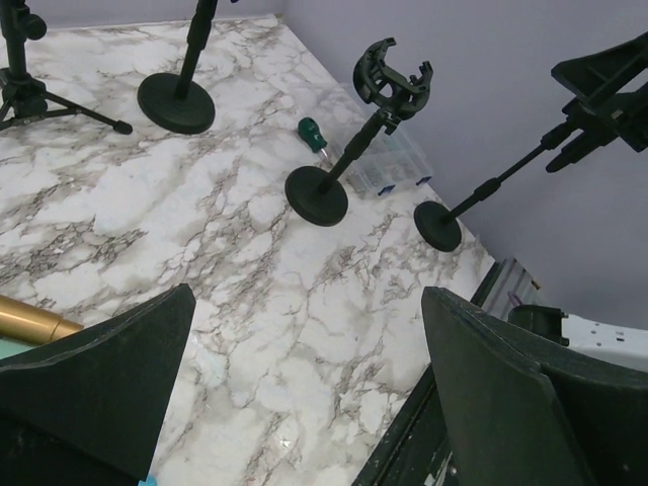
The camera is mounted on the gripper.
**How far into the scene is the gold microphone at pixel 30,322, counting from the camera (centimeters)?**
The gold microphone at pixel 30,322 sits about 34.2 cm away.

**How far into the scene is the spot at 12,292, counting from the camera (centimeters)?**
The spot at 12,292 sits about 37.1 cm away.

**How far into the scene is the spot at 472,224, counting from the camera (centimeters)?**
The spot at 472,224 sits about 86.8 cm away.

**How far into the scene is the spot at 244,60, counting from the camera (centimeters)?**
The spot at 244,60 sits about 73.0 cm away.

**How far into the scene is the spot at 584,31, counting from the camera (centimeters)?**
The spot at 584,31 sits about 61.6 cm away.

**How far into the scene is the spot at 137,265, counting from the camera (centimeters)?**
The spot at 137,265 sits about 44.4 cm away.

